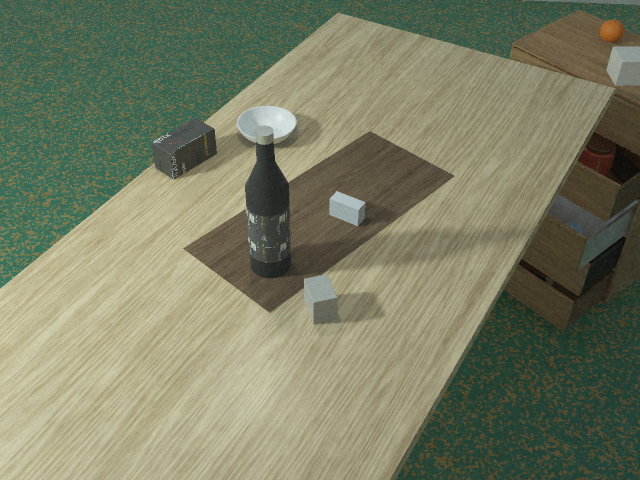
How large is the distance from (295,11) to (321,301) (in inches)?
111.10

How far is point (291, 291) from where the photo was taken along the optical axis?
145.0cm

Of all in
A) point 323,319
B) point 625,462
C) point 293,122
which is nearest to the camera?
point 323,319

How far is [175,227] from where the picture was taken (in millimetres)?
1579

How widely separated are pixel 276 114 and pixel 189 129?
22.3 cm

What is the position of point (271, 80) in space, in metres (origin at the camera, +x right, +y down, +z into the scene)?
(-0.120, -0.396, 1.989)

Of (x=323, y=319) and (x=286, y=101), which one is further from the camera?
(x=286, y=101)

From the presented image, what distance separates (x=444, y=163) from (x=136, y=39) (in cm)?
236.7

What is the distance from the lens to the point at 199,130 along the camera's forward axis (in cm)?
170.8

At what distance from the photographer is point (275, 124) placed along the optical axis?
1.832 meters

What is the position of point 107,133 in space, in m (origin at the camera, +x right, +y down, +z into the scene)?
(-0.831, -0.416, 3.130)

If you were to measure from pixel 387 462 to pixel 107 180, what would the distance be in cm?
200.4

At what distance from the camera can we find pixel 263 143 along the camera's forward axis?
129.9 centimetres

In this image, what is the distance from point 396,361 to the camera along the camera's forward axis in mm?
1334

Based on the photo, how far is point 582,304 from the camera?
2371 mm

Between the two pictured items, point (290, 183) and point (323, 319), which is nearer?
point (323, 319)

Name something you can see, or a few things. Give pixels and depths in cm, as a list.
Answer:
- bottle [268,211]: 136.6 cm
- block [320,299]: 136.2 cm

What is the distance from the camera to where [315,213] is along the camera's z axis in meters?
1.612
